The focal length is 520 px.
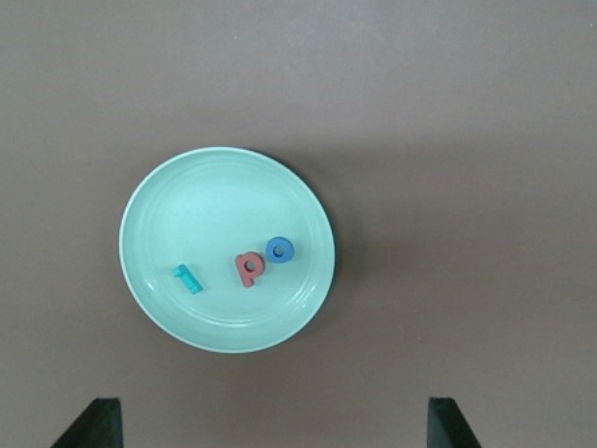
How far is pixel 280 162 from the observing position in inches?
18.70

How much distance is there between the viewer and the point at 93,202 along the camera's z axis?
49.8cm

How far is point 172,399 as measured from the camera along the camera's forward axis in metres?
0.551

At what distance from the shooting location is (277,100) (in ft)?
1.509

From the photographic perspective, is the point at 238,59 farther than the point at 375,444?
No

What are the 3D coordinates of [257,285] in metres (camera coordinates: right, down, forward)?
(-0.039, 0.059, 0.502)

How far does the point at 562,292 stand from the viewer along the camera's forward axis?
48.8cm

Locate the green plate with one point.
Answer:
(166, 294)

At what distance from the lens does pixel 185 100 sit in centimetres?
46.6

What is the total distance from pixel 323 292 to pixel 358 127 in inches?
6.04

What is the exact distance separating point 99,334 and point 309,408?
0.752ft

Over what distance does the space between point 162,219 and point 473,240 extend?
29.2 centimetres

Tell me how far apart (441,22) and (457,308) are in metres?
0.264

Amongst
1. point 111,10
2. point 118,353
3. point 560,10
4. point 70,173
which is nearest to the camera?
point 560,10

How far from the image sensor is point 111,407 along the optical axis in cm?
14.6

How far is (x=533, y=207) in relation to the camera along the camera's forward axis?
0.468m

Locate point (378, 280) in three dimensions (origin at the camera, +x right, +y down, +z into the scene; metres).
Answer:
(0.077, 0.054, 0.498)

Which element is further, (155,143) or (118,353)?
(118,353)
